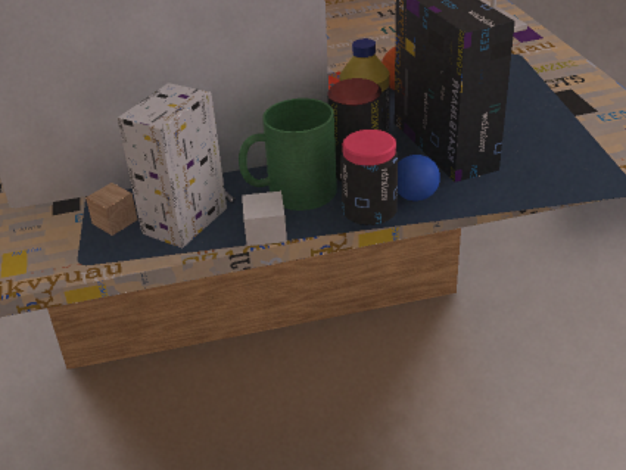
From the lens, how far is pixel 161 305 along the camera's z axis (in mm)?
1912

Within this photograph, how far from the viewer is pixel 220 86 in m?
1.033

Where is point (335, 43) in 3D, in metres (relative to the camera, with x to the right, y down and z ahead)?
(0.037, -0.333, 1.424)

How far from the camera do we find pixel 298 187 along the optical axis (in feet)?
3.308

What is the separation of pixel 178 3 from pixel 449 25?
318mm

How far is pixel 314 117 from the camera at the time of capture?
103.8 cm

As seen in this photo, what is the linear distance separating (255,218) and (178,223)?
0.092 m

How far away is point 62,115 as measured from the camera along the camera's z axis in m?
1.005

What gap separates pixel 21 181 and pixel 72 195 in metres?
0.072

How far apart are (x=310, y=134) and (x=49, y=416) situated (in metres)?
1.195

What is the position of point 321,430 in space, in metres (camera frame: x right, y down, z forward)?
(0.018, 0.428, 1.786)

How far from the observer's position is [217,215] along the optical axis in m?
1.024

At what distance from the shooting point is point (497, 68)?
0.984 m

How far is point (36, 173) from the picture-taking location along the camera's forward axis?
3.423ft

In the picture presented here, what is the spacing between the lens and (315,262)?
1956 millimetres

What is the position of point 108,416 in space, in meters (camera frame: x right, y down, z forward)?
(-0.473, 0.422, 1.832)
